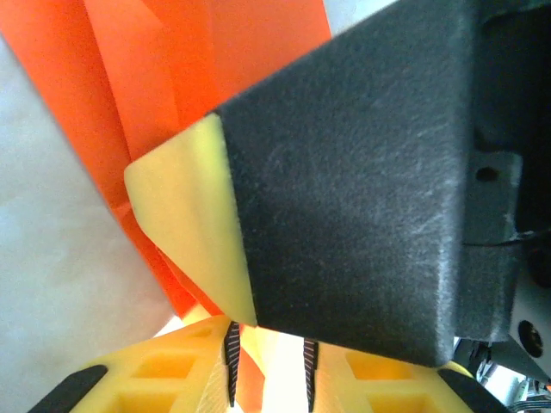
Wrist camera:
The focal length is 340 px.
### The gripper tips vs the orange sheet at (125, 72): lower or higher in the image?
Lower

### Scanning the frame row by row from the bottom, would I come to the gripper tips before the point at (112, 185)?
Yep

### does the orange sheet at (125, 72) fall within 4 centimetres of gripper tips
Nope

